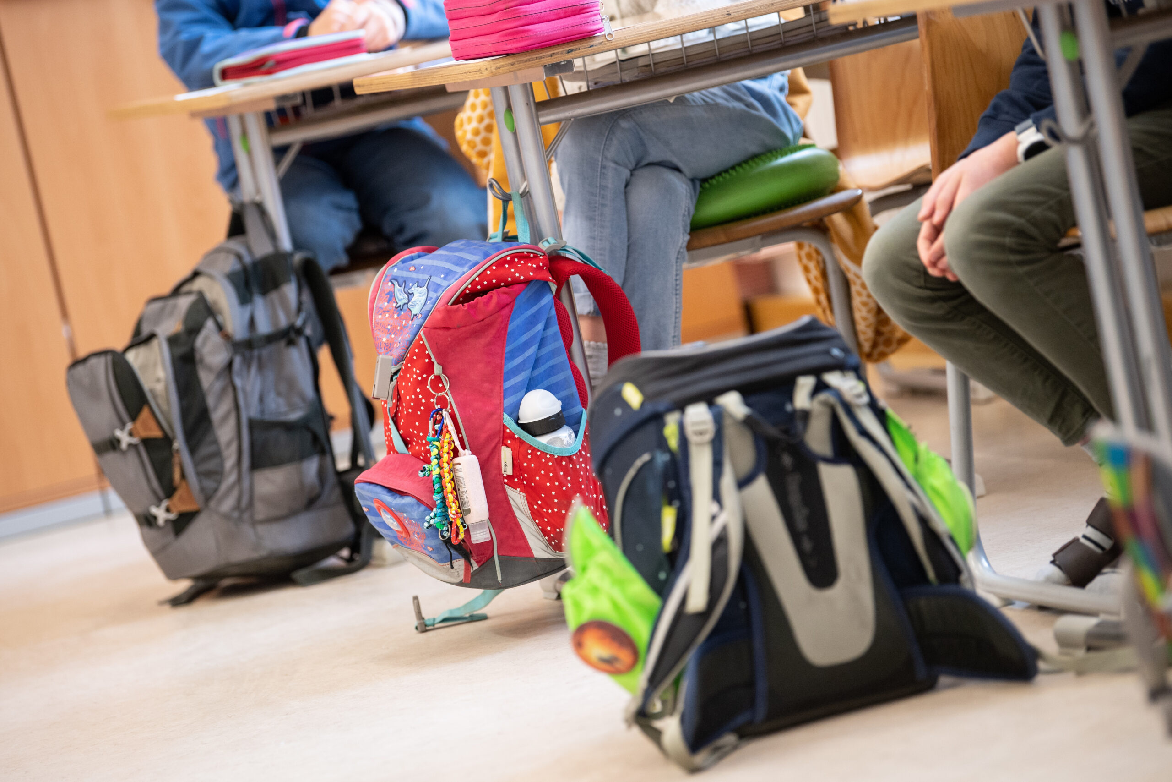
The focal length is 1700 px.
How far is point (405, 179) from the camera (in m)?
2.73
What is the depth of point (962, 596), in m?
1.62
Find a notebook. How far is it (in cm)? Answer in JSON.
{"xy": [287, 57], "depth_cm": 250.6}
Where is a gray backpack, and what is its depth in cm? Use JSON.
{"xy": [232, 423], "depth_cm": 250.0}
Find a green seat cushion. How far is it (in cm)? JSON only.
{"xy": [765, 184], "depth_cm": 223.8}
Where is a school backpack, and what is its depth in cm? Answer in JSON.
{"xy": [769, 546], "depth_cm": 162.0}
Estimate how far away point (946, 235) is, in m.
1.75
